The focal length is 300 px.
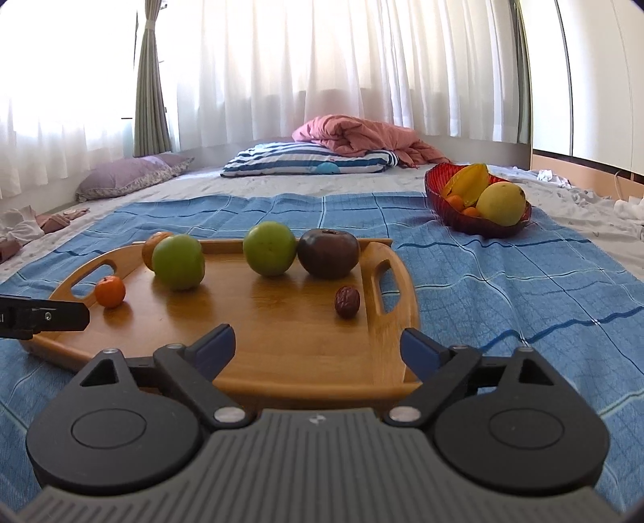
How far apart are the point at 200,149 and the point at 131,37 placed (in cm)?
102.4

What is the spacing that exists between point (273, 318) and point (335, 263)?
8.5 centimetres

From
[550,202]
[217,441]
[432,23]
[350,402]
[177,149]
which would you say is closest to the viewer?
[217,441]

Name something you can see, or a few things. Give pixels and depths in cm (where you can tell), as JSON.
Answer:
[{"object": "red glass bowl", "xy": [479, 225]}, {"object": "blue checked cloth", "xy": [503, 282], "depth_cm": 27.6}, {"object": "wrinkled red date", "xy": [347, 302], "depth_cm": 24.1}, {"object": "dark purple-brown fruit", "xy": [329, 254], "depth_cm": 29.5}]

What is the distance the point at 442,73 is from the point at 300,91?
825mm

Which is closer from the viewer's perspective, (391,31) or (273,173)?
(273,173)

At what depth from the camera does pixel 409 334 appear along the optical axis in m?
0.119

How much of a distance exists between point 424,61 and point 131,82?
1.785m

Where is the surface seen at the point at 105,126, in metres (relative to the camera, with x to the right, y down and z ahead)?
(-1.135, -0.691, 1.186)

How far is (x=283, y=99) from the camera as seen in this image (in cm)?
151.9

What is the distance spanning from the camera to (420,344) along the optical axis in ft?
0.358

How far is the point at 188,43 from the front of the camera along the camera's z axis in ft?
4.459

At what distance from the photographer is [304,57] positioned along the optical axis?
1.410 metres

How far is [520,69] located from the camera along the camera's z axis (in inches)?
49.13

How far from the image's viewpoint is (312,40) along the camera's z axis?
1348 millimetres

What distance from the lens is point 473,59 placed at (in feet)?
4.267

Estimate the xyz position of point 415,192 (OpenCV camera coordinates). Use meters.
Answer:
(0.215, -0.141, 0.631)

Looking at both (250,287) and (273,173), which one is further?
(273,173)
